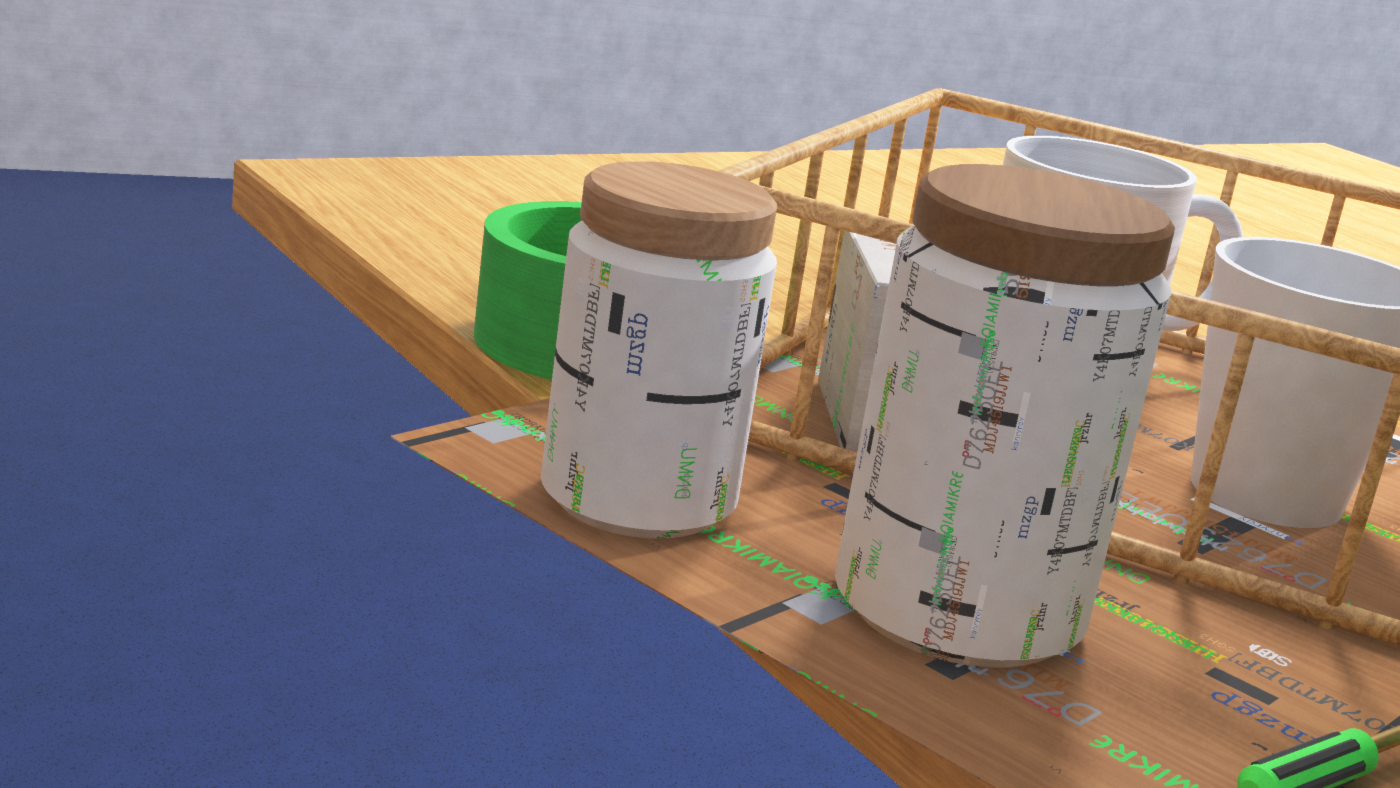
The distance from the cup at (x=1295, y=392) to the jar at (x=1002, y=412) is 19.4 cm.
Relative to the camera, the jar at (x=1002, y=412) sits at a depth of 48.3 cm.
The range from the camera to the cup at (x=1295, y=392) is 62.7 cm.
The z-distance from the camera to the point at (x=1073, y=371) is 47.9 cm.
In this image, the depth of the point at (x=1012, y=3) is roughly 446.5 cm.
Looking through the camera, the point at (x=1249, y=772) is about 46.2 cm away.
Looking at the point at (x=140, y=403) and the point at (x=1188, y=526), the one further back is the point at (x=140, y=403).
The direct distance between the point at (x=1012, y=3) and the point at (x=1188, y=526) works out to 406.6 cm.
